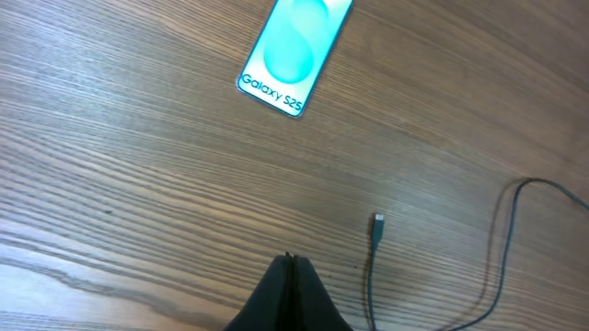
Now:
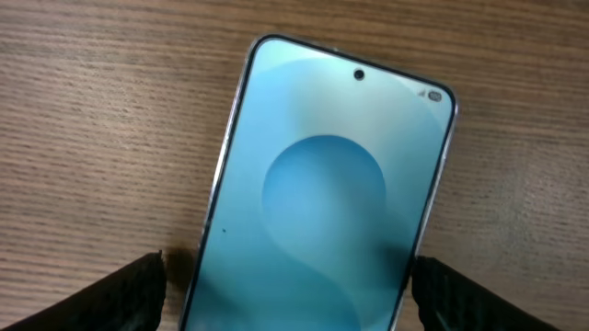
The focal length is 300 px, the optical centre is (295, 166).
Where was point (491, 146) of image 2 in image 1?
[367, 20]
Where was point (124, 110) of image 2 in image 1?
out of view
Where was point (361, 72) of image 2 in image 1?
out of view
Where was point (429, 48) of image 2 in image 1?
out of view
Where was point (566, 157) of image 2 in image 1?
[391, 32]
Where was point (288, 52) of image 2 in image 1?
out of view
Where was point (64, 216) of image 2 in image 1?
out of view
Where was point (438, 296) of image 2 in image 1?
on the gripper
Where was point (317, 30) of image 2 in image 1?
out of view
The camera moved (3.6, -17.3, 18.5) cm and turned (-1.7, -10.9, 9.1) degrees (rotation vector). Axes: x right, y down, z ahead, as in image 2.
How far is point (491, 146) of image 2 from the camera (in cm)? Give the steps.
In image 1: (367, 20)
Lens distortion: small
With the camera's turn undone = (367, 20) rotated by (1.7, 10.9, -9.1) degrees = (405, -15)
Disparity in y = -15 - 146 = -161 px
Pixels from centre = -15 - 166 = -181 px
Depth = (focal length * move down - pixels from centre * move ahead) / disparity = (300 * (-17.3) - (-181) * 18.5) / (-161) = (-5190 - (-3348.5)) / (-161) = -1841.5 / (-161) = 11.4 cm
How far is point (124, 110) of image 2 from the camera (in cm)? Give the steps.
In image 1: out of view, so can't triangulate
Estimated depth: about 9.8 cm
